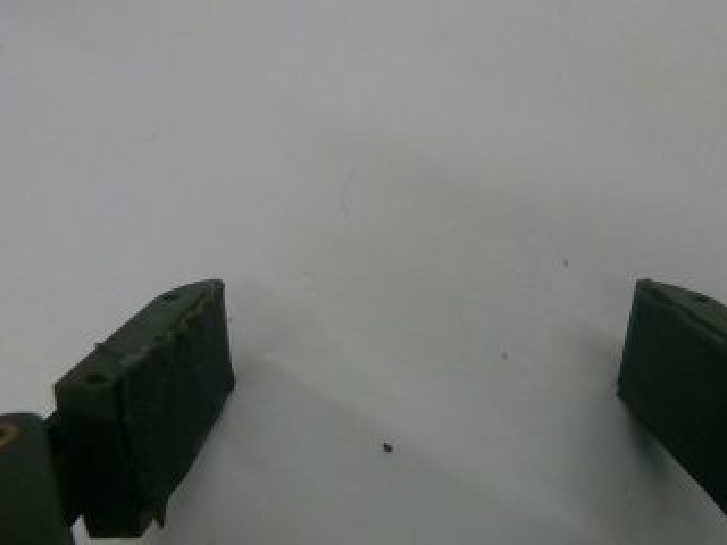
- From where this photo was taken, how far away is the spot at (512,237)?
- 5.3 in
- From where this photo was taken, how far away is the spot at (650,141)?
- 5.7 in
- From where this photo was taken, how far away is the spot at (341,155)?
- 5.9 in
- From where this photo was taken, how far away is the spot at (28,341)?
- 5.3 in
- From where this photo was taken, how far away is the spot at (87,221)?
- 5.8 in
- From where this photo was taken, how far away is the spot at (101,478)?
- 2.7 in
